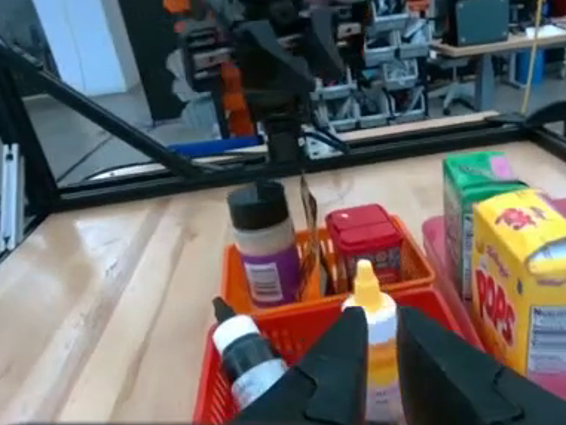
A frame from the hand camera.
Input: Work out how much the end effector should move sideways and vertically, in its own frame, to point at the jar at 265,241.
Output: Left 60 mm, down 68 mm
